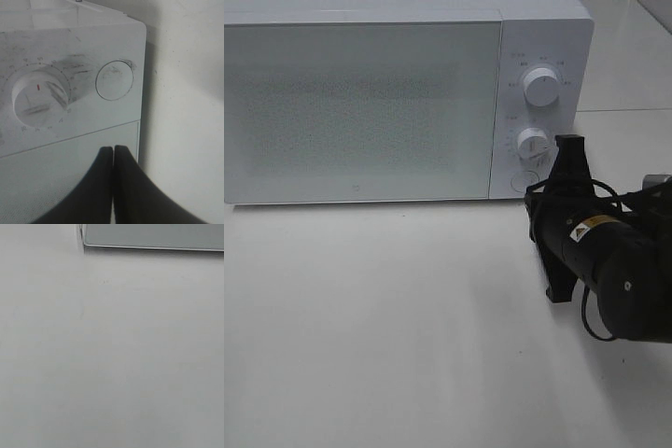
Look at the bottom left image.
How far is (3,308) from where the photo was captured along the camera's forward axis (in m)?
0.494

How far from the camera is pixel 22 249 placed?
553 millimetres

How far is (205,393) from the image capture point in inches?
17.92

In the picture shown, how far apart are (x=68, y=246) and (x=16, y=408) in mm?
212

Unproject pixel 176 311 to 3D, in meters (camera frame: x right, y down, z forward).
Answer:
(0.061, -0.023, 0.517)

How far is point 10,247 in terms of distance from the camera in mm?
553

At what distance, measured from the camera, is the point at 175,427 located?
42.9cm

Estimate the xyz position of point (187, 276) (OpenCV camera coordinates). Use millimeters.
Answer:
(76, -60, 552)

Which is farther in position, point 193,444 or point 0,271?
point 0,271

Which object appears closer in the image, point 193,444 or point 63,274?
point 193,444

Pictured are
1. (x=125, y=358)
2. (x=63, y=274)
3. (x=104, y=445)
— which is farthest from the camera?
(x=63, y=274)

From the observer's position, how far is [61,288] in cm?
52.0

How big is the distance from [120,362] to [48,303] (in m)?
0.093

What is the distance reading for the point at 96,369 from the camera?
0.458 metres

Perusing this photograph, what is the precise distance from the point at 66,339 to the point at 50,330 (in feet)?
0.058

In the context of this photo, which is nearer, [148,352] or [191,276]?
[148,352]

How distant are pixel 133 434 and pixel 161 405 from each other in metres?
0.038

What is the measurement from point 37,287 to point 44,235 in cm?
8.0

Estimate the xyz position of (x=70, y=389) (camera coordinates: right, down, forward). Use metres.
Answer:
(-0.034, 0.044, 0.441)

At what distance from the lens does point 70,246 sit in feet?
1.855

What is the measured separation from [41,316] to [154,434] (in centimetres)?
15.4

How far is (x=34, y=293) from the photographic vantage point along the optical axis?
1.680 feet

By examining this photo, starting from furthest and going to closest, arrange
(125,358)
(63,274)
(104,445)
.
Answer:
(63,274) → (125,358) → (104,445)
